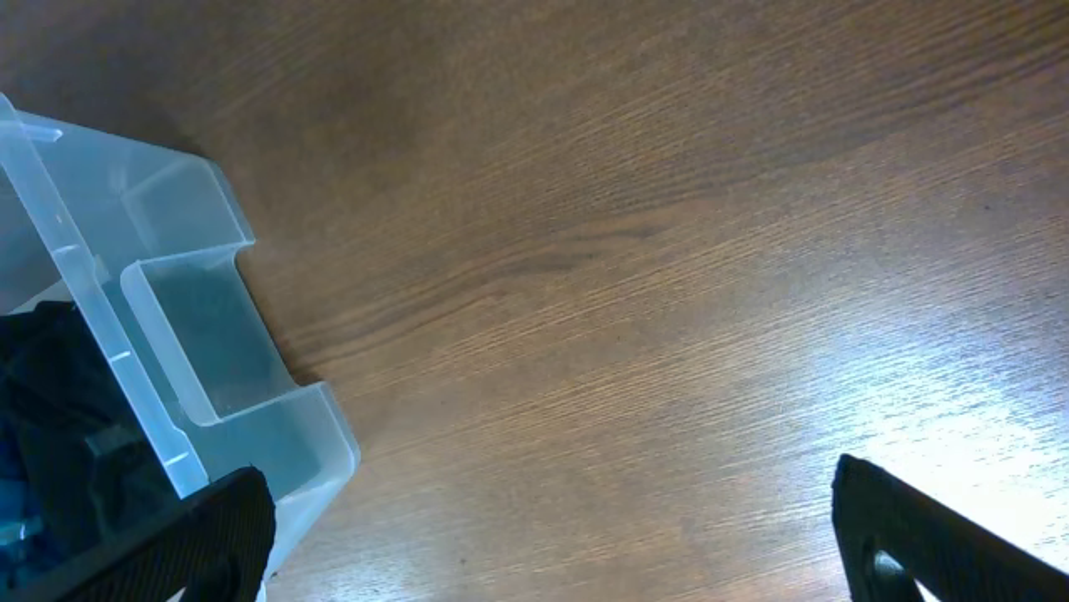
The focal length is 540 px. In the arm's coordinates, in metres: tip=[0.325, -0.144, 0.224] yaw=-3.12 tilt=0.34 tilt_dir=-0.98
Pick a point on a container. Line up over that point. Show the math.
Container: at (169, 224)
Where the gripper would land: (605, 302)
Gap right in the picture ≈ -0.294 m
Gap up in the picture ≈ 0.043 m
Picture right, in the arm's axes = (cos(yaw), sin(yaw)) = (cos(-3.12), sin(-3.12)) = (-1.000, -0.022)
Picture up, in the arm's axes = (-sin(yaw), cos(yaw)) = (0.022, -1.000)
Move = gap right · picture right + gap up · picture up = -0.294 · (-1.000, -0.022) + 0.043 · (0.022, -1.000) = (0.295, -0.037) m
New position = tip + move = (0.325, -0.144) + (0.295, -0.037) = (0.620, -0.181) m
Distance to move = √(0.295² + (-0.037)²) = 0.297 m
Lined up before moving (within 0.02 m)? 0.297 ≥ 0.02, so no
